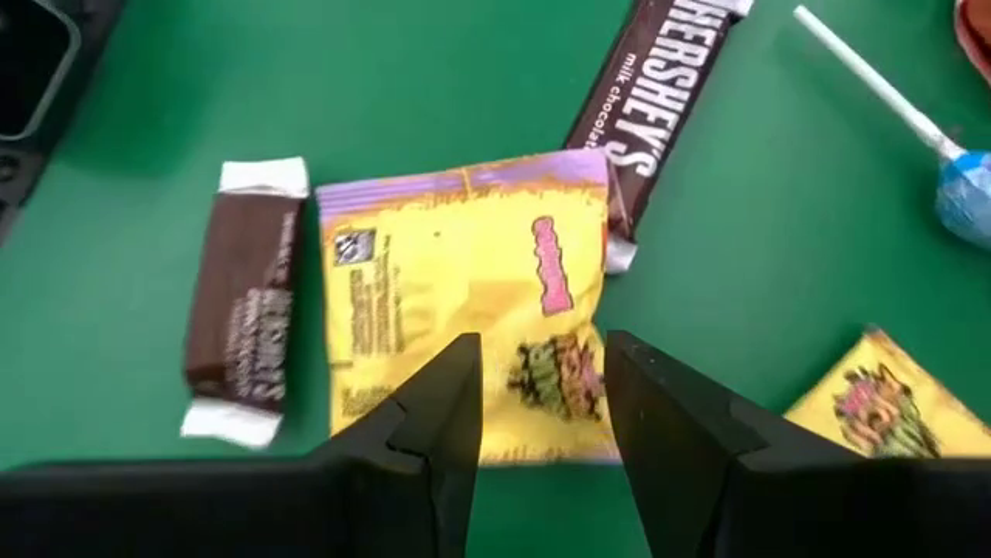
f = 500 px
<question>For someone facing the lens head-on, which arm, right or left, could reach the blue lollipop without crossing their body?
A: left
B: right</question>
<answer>A</answer>
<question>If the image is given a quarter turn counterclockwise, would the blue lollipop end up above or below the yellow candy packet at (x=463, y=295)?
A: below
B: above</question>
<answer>B</answer>
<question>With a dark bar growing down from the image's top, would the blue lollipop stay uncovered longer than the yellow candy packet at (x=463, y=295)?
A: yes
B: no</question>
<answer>B</answer>
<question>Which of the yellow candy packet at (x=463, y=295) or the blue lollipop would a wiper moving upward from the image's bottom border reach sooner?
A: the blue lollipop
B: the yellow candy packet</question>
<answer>B</answer>
